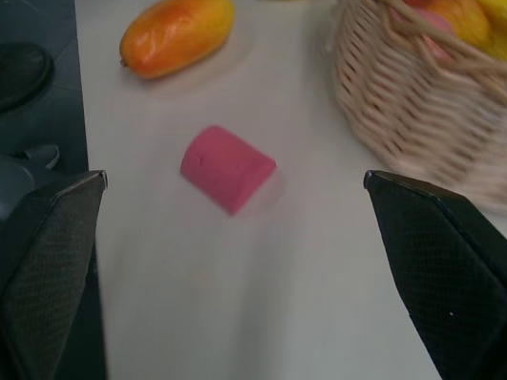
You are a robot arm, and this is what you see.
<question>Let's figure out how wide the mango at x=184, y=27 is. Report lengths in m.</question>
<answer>0.056m</answer>
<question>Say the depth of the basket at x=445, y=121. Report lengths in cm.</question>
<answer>20.7cm</answer>
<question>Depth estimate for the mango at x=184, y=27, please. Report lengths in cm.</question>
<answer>29.6cm</answer>
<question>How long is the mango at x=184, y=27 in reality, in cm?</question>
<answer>10.4cm</answer>
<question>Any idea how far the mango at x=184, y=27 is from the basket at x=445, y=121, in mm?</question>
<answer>193mm</answer>
